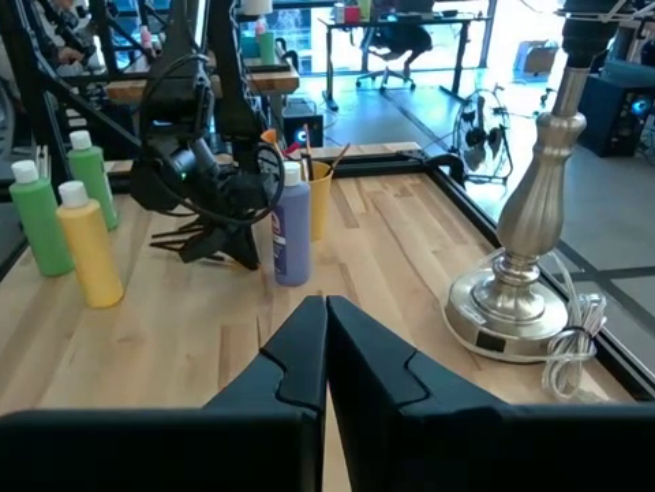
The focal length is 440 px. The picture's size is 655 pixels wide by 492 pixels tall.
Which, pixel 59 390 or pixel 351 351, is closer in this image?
pixel 351 351

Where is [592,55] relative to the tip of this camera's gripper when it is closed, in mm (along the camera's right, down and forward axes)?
(212, -172, 264)

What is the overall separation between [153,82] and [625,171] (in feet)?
11.009

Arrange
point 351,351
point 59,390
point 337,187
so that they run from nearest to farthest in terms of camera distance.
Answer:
point 351,351
point 59,390
point 337,187

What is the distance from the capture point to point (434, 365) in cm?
7.2

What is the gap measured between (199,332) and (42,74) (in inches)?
21.27

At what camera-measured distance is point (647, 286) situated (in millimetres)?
1988

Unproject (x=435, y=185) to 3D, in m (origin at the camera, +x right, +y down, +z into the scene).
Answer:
(0.206, -0.117, 0.874)

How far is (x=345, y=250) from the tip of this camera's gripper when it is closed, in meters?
0.565

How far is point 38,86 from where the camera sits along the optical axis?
0.707m

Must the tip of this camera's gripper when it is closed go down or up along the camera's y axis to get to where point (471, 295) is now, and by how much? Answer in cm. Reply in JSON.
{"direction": "down", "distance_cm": 3.9}

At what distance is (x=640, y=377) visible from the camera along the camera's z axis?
0.453 meters

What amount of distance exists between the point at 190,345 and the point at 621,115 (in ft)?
11.509

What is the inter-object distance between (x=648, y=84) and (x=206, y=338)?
11.670 feet

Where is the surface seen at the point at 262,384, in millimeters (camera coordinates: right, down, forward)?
(-9, 20, 63)

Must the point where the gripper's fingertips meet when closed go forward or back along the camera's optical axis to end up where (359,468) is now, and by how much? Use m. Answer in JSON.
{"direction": "back", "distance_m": 0.031}

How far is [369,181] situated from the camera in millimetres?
895

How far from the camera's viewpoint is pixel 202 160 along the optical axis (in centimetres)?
52.2

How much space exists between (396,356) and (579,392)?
0.443 metres

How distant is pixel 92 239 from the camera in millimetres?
501

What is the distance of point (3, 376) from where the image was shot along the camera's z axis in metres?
0.449

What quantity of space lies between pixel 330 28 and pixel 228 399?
11.917 feet

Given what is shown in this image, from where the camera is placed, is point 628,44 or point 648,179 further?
point 628,44

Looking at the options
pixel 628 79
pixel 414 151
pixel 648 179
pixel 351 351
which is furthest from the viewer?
pixel 628 79

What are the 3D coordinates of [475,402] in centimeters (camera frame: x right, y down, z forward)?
(2.0, 2.1, 6.1)

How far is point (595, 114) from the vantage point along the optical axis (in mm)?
3248

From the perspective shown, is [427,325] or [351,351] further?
[427,325]
